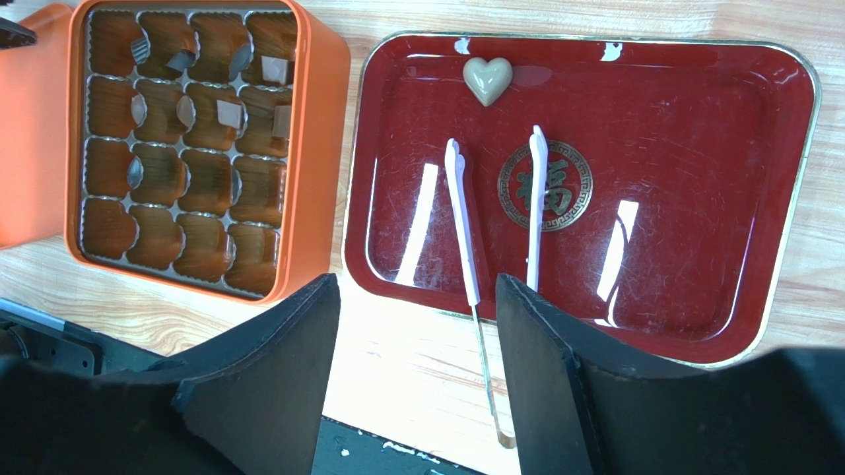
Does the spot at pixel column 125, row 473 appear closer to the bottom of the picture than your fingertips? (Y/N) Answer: Y
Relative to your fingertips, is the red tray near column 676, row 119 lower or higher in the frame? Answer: higher
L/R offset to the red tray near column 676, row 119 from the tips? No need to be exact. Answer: right by 14 cm
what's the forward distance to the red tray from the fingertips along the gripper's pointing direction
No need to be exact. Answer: 12 cm
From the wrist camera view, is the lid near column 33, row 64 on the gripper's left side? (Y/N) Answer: Y
